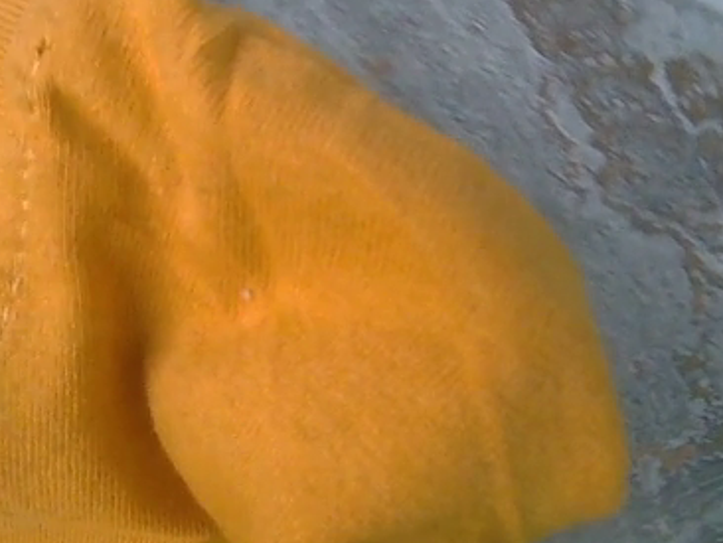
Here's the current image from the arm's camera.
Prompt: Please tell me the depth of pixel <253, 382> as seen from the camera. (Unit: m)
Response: ~0.065 metres

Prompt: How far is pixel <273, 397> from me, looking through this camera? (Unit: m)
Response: ~0.064 metres

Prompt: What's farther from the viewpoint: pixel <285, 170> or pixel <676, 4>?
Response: pixel <676, 4>

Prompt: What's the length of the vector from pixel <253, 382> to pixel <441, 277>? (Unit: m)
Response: ~0.018 metres

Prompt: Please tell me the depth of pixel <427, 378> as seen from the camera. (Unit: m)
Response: ~0.062 metres

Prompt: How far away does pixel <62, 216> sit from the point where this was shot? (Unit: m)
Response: ~0.064 metres

